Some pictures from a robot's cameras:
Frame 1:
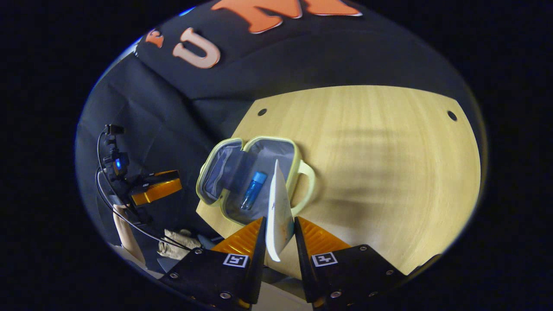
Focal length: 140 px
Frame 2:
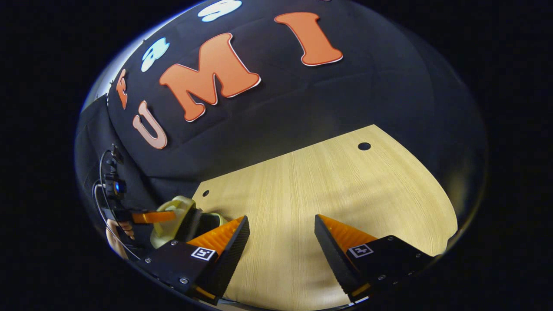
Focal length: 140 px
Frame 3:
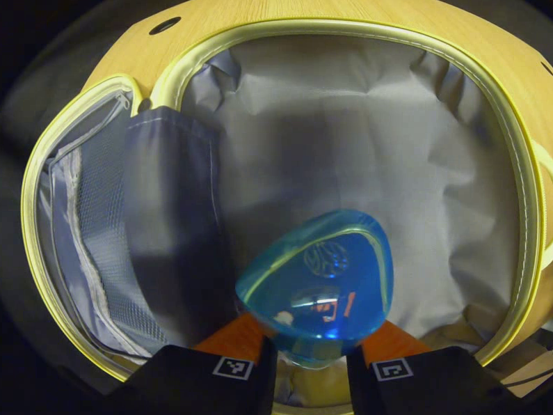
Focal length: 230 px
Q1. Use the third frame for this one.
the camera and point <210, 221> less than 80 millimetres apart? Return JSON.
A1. {"result": false}

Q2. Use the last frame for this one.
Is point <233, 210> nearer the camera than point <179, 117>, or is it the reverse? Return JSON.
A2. {"result": "point <179, 117>"}

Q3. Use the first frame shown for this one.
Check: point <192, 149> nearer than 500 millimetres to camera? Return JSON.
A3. {"result": false}

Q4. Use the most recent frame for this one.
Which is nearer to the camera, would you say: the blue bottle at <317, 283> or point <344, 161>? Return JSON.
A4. {"result": "blue bottle at <317, 283>"}

